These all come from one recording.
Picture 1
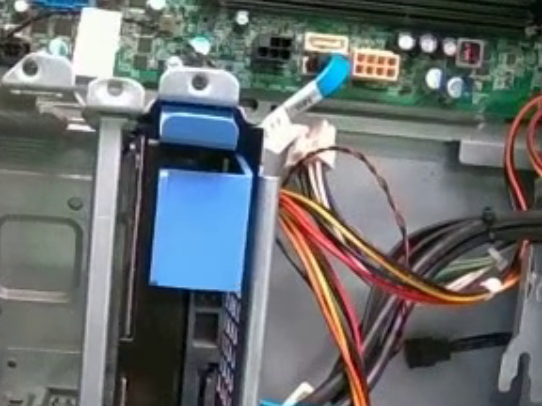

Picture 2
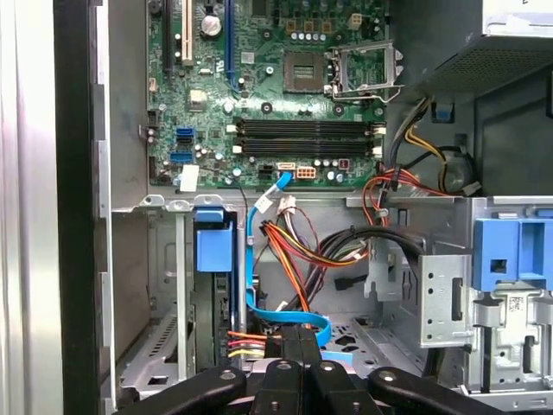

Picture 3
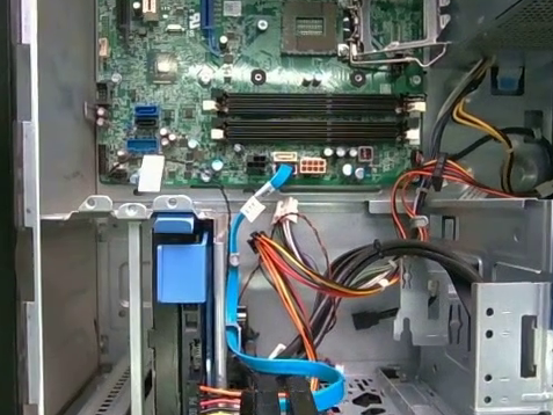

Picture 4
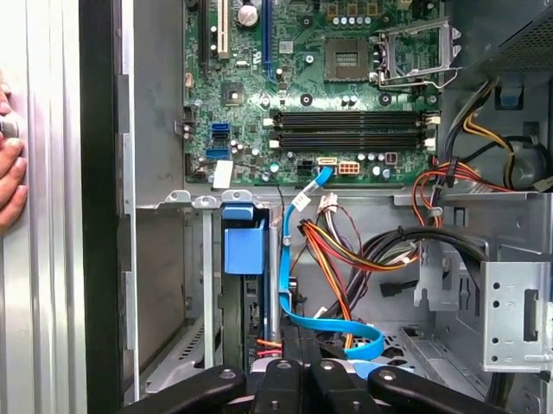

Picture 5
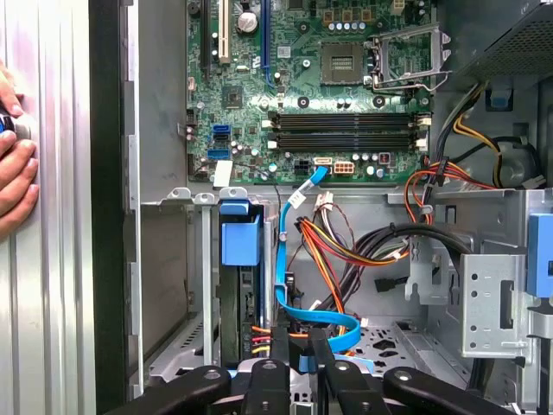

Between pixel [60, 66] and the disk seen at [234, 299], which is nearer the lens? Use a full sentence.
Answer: When the disk seen at [234, 299] and pixel [60, 66] are compared by distance to the camera, the closer is the disk seen at [234, 299].
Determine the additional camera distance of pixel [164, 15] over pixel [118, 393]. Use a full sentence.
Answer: The camera's distance to pixel [164, 15] is greater than its distance to pixel [118, 393] by 98 millimeters.
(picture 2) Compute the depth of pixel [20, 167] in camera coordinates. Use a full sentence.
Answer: The scene depth at pixel [20, 167] is 356 millimeters.
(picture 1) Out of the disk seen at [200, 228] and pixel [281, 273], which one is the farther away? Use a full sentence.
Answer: For the disk seen at [200, 228] versus pixel [281, 273], the deeper object is pixel [281, 273].
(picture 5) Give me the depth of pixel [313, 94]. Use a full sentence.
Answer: The distance between the lens and pixel [313, 94] is 346 millimeters.
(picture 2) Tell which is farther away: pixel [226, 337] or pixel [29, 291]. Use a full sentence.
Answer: Of pixel [226, 337] and pixel [29, 291], the more distant from the viewpoint is pixel [29, 291].
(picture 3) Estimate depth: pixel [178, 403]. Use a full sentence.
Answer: The z-distance from the camera to pixel [178, 403] is 208 millimeters.
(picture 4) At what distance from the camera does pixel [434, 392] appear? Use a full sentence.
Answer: The camera is separated from pixel [434, 392] by 93 millimeters.
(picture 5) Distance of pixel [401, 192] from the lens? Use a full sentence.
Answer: Relative to the camera, pixel [401, 192] sits at a depth of 350 millimeters.
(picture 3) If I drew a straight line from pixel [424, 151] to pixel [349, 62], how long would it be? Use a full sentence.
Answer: Going straight from pixel [424, 151] to pixel [349, 62] covers 89 millimeters.
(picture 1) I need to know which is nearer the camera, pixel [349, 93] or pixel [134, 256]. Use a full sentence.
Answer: In the comparison between pixel [349, 93] and pixel [134, 256], the closer to the camera is pixel [134, 256].
